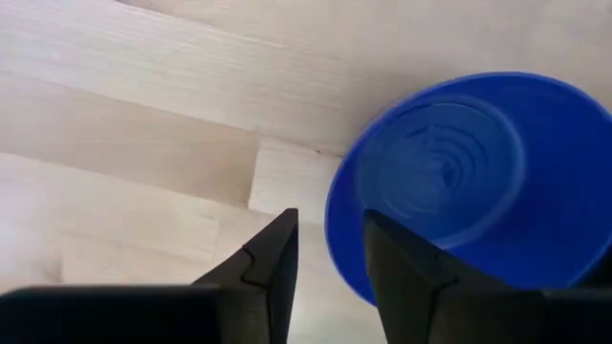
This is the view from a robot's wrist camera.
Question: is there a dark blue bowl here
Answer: yes

